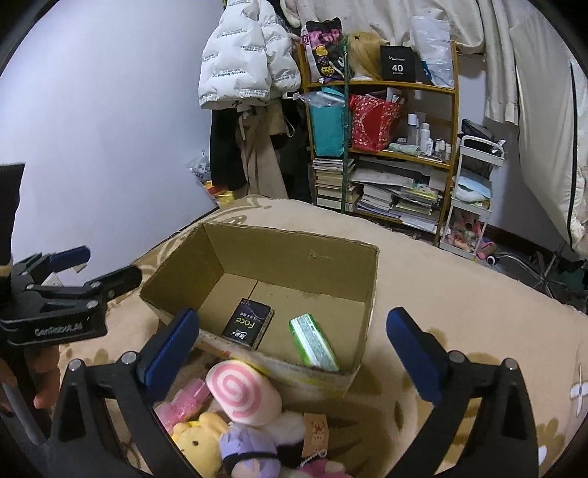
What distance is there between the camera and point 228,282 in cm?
36.2

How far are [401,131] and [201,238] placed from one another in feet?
3.343

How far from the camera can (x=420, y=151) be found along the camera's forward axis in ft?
2.717

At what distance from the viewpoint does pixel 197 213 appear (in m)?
1.344

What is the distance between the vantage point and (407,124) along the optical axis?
84.4cm

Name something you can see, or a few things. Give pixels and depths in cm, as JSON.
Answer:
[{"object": "dark tissue pack", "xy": [248, 327], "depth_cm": 27.4}, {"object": "green pack", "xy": [314, 346], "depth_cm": 21.1}]

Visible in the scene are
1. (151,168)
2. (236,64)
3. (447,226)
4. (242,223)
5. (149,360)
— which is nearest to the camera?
(149,360)

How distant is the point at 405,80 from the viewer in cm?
65.0

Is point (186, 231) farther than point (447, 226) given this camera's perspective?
No

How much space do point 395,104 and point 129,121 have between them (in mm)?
1289

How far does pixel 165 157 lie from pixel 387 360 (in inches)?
51.95

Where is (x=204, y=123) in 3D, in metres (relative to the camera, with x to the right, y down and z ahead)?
(-0.527, -0.719, 1.139)

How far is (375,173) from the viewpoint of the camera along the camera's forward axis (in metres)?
1.008

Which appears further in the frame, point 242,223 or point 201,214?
point 201,214

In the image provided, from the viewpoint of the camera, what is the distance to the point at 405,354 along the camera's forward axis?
81 millimetres

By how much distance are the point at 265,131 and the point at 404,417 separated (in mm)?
1191

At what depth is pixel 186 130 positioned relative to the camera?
1081mm

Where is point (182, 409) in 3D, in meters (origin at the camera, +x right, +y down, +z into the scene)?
(-0.126, 0.188, 0.184)
